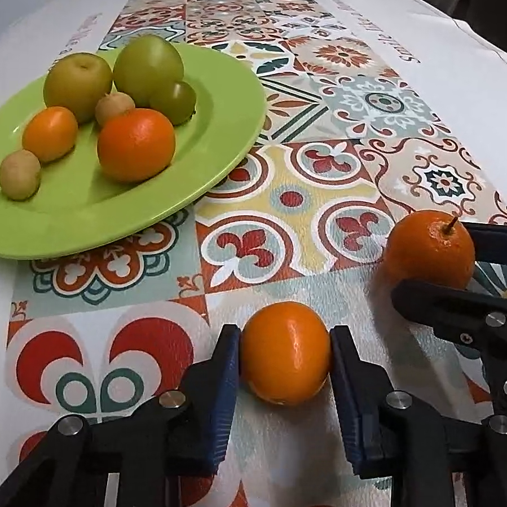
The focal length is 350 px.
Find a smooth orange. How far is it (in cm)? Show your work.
Location: (283, 353)
Opposite edges: (239, 353), (330, 353)
Size in pixels = 330 - 239 = 91 px
Actual size ≈ 2.9 cm
Depth = focal length · actual size / size in pixels = 350 · 2.9 / 91 = 11.2 cm
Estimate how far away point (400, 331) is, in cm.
13.9
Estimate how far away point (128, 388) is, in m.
0.115
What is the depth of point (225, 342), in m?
0.107
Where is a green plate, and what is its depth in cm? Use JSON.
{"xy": [77, 211], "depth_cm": 14.6}
